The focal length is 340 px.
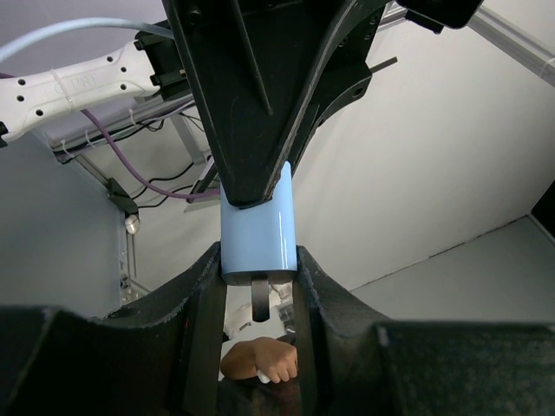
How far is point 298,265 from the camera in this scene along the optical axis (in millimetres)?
119

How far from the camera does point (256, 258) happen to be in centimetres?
11.9

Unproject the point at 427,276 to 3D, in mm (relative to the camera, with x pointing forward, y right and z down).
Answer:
(2293, 1030, 447)

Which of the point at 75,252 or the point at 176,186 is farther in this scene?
the point at 176,186

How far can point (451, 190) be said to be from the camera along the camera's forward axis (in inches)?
68.47

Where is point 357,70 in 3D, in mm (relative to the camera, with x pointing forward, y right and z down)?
(193, 47, -80)

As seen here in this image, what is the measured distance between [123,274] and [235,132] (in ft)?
2.635

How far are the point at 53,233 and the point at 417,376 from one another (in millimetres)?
743

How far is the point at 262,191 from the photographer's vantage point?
116 mm

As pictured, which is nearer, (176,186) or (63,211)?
(63,211)

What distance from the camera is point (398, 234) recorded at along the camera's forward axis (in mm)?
1945

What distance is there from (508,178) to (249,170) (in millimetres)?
2168

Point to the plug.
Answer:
(257, 238)

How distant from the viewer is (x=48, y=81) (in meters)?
0.394

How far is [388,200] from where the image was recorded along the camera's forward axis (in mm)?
1620

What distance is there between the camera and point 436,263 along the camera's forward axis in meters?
2.329

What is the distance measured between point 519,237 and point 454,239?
46.7 centimetres
